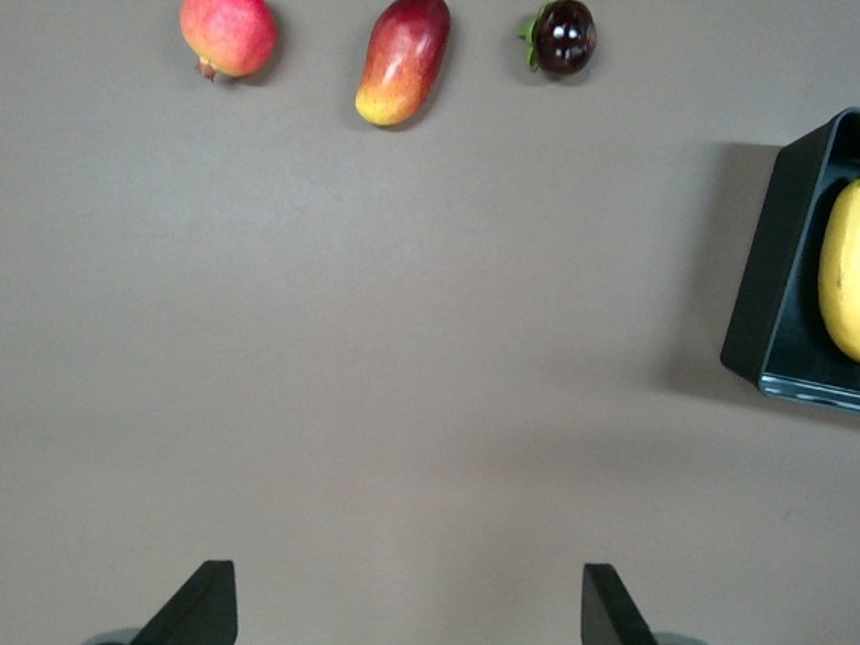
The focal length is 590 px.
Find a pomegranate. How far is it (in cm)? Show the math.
Position in the image: (233, 34)
Endpoints: (186, 40), (275, 40)
Span in the image = 275 - 186 = 89 px
True span ≈ 7.7 cm
Distance from the camera = focal length * true span / span in the image = 590 * 7.7 / 89 = 51.0 cm
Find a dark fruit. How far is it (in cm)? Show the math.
Position in the image: (559, 37)
Endpoints: (529, 47), (594, 28)
Span in the image = sqrt((594 - 529)^2 + (47 - 28)^2) = 68 px
True span ≈ 5.8 cm
Distance from the camera = focal length * true span / span in the image = 590 * 5.8 / 68 = 50.3 cm
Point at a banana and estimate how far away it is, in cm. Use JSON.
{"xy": [857, 333], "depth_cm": 56.2}
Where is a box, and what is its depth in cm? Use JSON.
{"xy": [847, 148], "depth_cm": 54.8}
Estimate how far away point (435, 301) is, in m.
0.61
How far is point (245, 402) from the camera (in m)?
0.64
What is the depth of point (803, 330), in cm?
60.4
